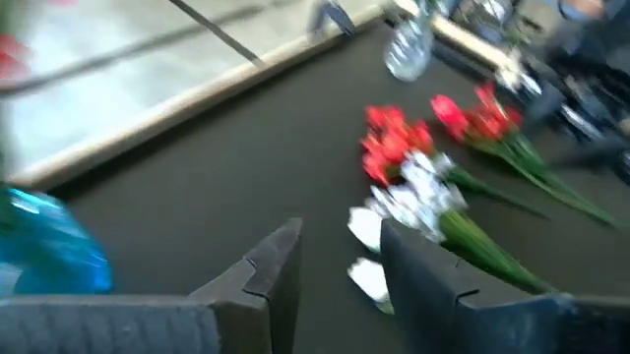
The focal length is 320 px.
the blue vase from fingertips, gripper axes = 204 mm left, 80 mm down and 100 mm forward
